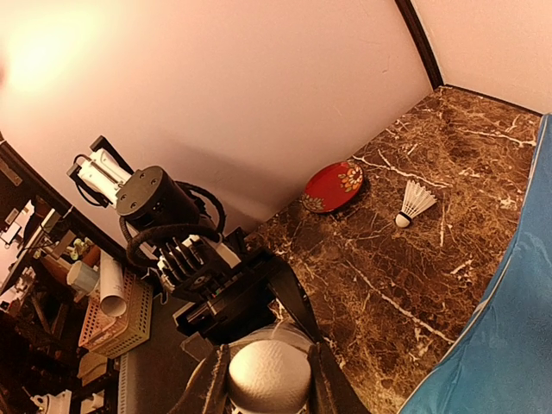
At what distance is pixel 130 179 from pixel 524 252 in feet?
1.587

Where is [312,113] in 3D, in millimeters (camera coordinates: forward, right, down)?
(700, 110, -232)

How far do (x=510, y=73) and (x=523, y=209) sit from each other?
0.376 metres

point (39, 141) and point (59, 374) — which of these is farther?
point (59, 374)

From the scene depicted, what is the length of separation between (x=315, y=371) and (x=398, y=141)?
67.9 centimetres

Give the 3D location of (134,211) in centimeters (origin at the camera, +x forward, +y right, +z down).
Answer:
(22.4, -10.8, 0.3)

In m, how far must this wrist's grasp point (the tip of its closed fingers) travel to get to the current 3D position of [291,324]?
0.117

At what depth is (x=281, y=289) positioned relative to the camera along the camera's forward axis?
0.216m

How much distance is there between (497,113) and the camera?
50.1 centimetres

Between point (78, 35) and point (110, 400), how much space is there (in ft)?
2.946

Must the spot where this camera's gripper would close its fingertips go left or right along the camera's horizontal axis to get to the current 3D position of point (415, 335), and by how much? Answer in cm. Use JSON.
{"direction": "right", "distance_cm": 20.8}

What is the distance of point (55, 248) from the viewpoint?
2.467ft

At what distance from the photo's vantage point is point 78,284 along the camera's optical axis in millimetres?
710

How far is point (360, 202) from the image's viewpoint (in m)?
0.603

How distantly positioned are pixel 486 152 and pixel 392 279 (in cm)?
32.1

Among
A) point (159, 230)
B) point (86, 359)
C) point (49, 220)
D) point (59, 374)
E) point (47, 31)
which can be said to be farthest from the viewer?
point (59, 374)

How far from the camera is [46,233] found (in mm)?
713

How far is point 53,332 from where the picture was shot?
103.40 inches

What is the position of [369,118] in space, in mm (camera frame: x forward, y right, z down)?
(748, 276, -241)

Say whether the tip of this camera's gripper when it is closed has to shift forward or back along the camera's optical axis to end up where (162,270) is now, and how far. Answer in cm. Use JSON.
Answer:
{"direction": "forward", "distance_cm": 6.0}

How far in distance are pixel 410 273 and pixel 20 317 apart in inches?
140.38

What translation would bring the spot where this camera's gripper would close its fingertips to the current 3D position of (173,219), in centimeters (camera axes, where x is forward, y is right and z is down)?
(15.1, -8.1, -4.2)

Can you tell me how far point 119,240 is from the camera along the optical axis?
28.47 inches

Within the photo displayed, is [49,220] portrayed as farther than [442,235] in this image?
Yes

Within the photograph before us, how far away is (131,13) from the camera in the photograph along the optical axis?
482mm

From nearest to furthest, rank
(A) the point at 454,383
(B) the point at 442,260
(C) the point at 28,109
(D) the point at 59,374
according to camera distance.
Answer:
(A) the point at 454,383, (B) the point at 442,260, (C) the point at 28,109, (D) the point at 59,374

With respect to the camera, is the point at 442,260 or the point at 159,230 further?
the point at 442,260
